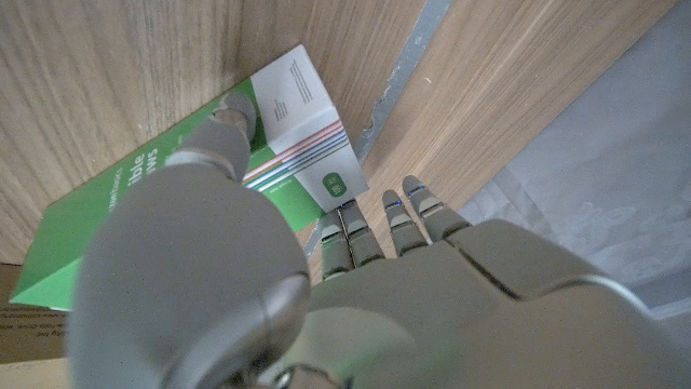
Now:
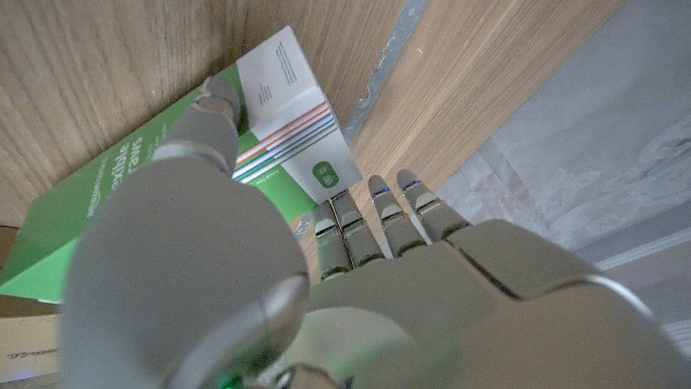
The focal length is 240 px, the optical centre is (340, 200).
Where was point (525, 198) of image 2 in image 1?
[547, 232]
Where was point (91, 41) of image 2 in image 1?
[70, 76]
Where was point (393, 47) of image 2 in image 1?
[399, 76]
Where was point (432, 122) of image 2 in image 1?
[442, 151]
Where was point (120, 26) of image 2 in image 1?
[101, 60]
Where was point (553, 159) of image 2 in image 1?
[578, 191]
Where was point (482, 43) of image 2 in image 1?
[495, 71]
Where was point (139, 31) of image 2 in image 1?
[123, 65]
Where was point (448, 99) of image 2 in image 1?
[459, 128]
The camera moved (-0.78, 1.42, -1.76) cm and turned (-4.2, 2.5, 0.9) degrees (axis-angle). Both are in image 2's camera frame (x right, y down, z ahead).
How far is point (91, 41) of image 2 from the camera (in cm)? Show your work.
Same point in image 1: (70, 76)
Lens distortion: small, but non-square pixels can throw off triangulation
Estimated depth ≈ 12.4 cm
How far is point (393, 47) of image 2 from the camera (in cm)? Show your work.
Same point in image 1: (399, 76)
Lens distortion: small, but non-square pixels can throw off triangulation
Estimated depth ≈ 19.5 cm
